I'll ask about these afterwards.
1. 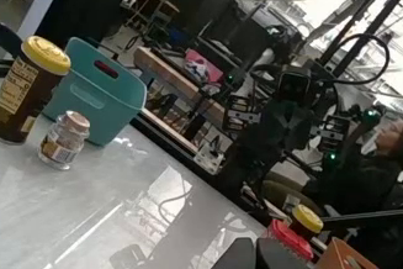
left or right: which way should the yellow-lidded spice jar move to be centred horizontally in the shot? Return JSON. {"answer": "right"}
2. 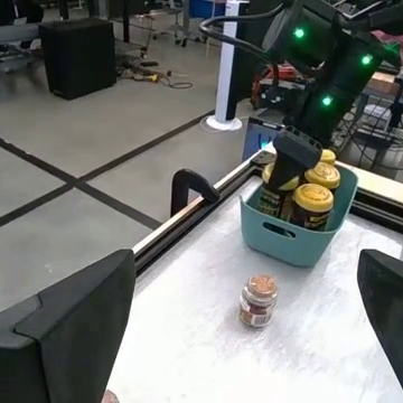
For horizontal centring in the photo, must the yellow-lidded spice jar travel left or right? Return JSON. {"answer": "left"}
